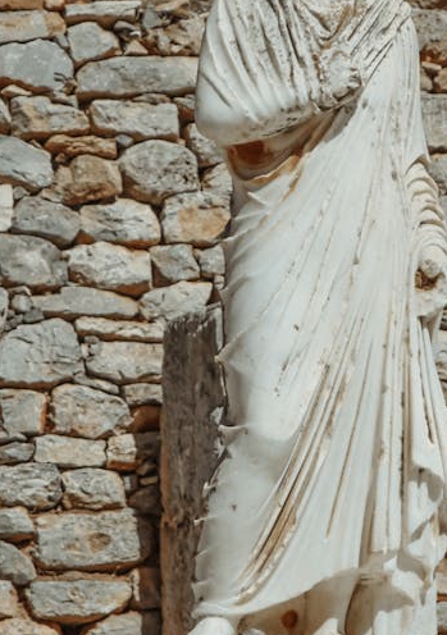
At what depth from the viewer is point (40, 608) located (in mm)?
8460

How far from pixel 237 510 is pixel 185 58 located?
189 inches

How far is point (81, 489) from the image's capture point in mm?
8668

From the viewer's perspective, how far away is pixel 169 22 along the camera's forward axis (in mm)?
9229

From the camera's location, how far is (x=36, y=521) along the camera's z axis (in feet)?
28.2

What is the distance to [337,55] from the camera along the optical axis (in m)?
4.92

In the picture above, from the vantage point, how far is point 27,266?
891 centimetres

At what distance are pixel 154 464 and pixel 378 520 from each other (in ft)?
13.5

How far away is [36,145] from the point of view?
908 cm

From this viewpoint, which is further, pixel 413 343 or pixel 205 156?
pixel 205 156

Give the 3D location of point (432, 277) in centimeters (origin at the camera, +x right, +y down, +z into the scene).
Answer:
(46, -9, 491)

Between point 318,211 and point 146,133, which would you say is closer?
point 318,211

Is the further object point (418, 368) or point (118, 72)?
point (118, 72)

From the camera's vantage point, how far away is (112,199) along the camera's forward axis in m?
9.06

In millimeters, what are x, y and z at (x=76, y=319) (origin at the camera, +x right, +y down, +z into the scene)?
(-580, 8, 8895)

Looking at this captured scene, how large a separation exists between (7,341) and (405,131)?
13.2 ft

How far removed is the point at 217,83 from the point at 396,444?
89 centimetres

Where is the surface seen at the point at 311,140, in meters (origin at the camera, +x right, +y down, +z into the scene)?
(0.19, -0.39, 4.91)

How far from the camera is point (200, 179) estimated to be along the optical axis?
9.09 metres

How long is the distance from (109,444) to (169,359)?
0.41 meters

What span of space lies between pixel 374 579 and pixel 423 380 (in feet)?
1.43
